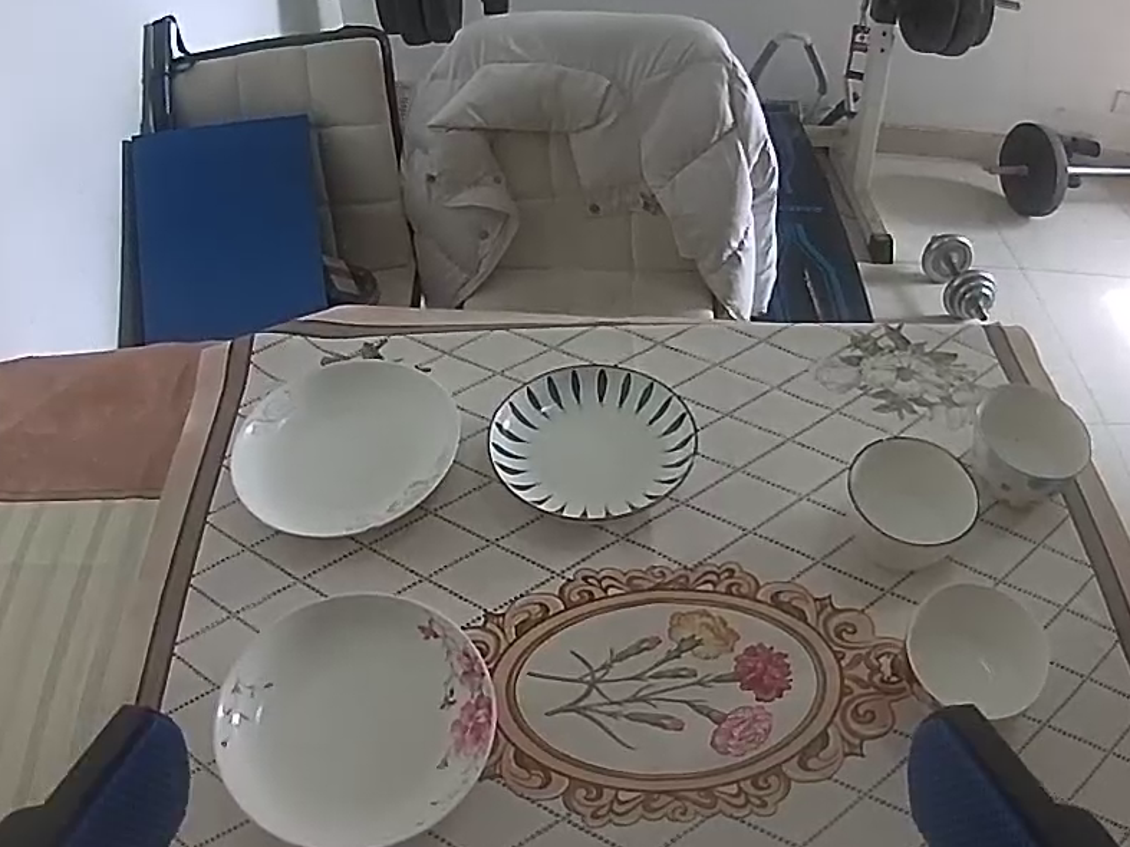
Operator: Does dragging the plain white plate located at (346, 448) rightward take it away from the middle of the image?
[1] yes [2] no
Robot: 2
Operator: Say the patterned bowl located at (1031, 445) is blown leftward. Does it drift toward the middle or the edge of the image?
[1] the edge [2] the middle
Robot: 2
Operator: Suppose the right side of the image were blacked out. Would the white bowl located at (978, 649) be hidden?
[1] no [2] yes
Robot: 2
